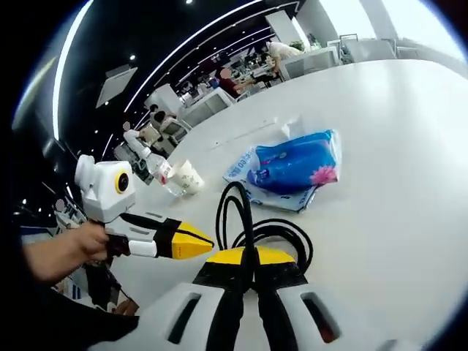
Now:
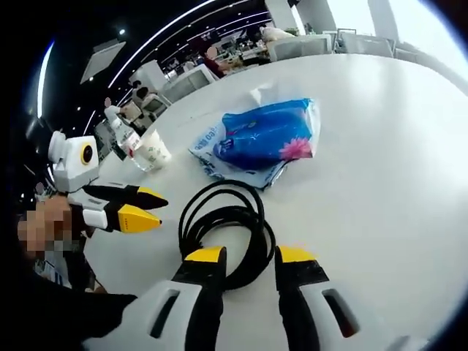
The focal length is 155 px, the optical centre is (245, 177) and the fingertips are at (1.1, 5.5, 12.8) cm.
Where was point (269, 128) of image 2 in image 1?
[299, 158]
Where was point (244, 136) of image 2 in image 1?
[278, 166]
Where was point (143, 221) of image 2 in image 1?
[198, 248]
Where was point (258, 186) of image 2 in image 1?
[294, 209]
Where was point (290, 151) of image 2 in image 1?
[319, 178]
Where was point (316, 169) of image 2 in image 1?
[342, 189]
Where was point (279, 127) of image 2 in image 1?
[307, 157]
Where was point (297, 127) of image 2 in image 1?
[323, 157]
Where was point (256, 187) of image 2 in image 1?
[292, 210]
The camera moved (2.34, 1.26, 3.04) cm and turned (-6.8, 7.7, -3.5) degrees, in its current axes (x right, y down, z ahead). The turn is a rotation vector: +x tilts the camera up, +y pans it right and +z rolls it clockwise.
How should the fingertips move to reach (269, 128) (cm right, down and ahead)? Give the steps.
Same point in image 1: (299, 158)
Lens distortion: too large to triangulate
Depth ≈ 18.2 cm
Right of the camera ≈ 3.0 cm
Down from the camera ≈ -6.1 cm
Offset = (right, down, depth) − fingertips = (3.0, -6.1, 18.2) − (1.1, 5.5, 12.8) = (1.9, -11.6, 5.4) cm
Between the fingers? no
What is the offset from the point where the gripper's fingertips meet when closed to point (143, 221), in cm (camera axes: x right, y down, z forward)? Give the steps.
Same point in image 1: (198, 248)
Lens distortion: too large to triangulate
Depth ≈ 13.9 cm
Right of the camera ≈ -11.3 cm
Down from the camera ≈ 4.9 cm
Offset = (right, down, depth) − fingertips = (-11.3, 4.9, 13.9) − (1.1, 5.5, 12.8) = (-12.4, -0.6, 1.1) cm
Between the fingers? no
